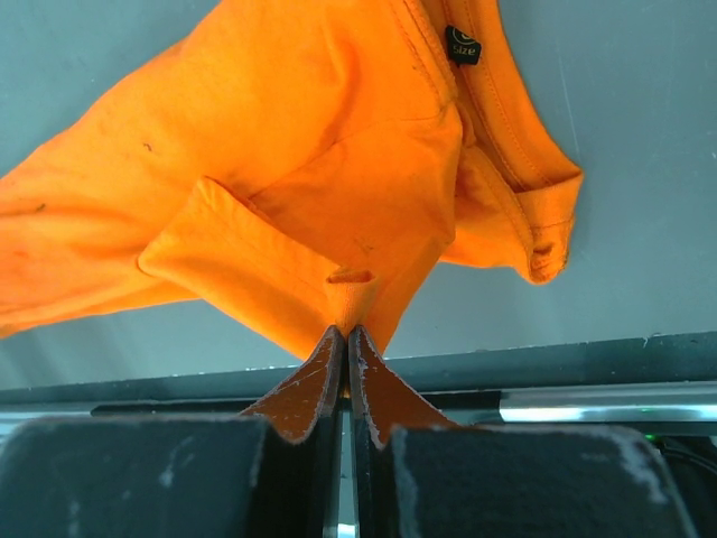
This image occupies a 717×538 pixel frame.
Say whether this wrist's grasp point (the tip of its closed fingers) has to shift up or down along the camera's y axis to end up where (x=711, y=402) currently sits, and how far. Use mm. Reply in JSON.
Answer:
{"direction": "down", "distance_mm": 45}

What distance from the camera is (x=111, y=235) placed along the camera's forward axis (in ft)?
1.085

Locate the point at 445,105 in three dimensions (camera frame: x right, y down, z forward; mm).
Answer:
(37, -71, 186)

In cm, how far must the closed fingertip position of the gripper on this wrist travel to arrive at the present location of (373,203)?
8.8

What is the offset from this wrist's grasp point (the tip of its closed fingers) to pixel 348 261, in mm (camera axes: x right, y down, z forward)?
(-1, -26, 64)

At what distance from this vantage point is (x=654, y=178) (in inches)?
7.43

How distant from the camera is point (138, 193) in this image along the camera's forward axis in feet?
0.976

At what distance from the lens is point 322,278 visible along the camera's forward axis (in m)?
0.206

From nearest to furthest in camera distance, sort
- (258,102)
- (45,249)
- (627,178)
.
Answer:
1. (627,178)
2. (258,102)
3. (45,249)

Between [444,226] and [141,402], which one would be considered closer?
[444,226]

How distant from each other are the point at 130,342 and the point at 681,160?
17.50 inches

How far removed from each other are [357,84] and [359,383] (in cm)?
15.3

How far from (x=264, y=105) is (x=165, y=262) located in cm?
10.4

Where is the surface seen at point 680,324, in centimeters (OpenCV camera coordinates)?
(15.4, 2.5, 20.8)

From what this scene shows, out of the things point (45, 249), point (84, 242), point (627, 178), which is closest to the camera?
point (627, 178)

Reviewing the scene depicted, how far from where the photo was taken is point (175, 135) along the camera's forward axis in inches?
10.06

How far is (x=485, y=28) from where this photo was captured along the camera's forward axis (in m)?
0.189

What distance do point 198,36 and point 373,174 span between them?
116 mm

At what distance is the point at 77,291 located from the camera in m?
0.380

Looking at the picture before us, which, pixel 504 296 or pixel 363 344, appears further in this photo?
pixel 504 296

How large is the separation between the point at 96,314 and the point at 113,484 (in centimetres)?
46.3

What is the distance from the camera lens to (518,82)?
193mm

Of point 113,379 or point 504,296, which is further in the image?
point 113,379

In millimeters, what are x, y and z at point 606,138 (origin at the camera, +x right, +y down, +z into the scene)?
(109, -59, 190)

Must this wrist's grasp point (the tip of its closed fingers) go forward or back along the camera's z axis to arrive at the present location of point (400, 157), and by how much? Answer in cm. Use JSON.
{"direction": "forward", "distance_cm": 5.6}

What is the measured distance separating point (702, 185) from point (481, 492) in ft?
0.690

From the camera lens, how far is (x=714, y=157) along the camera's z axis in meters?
0.177
